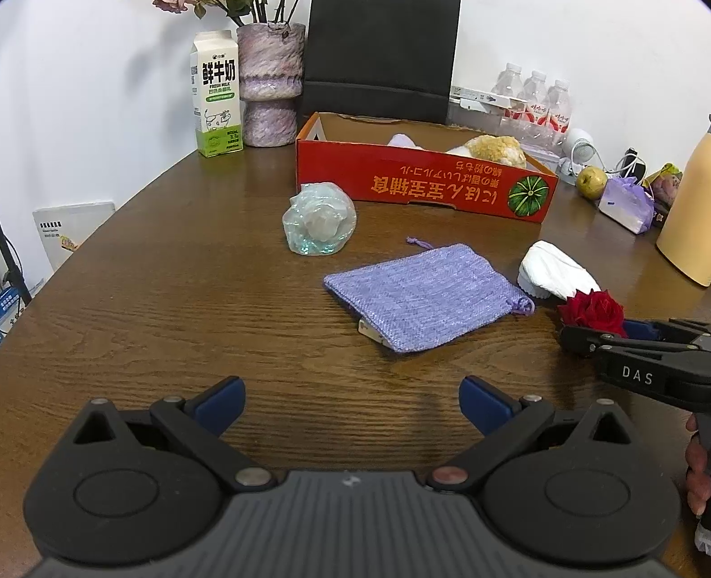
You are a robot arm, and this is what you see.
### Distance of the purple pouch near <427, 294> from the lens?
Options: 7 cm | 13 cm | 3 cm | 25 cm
25 cm

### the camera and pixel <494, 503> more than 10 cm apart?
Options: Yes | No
No

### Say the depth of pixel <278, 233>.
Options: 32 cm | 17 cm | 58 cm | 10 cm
32 cm

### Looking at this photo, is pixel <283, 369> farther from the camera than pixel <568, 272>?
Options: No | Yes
No

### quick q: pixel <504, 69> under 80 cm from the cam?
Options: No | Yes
Yes

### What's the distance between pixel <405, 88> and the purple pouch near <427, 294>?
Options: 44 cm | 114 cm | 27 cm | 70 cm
44 cm

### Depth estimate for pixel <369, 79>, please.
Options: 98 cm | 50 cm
50 cm

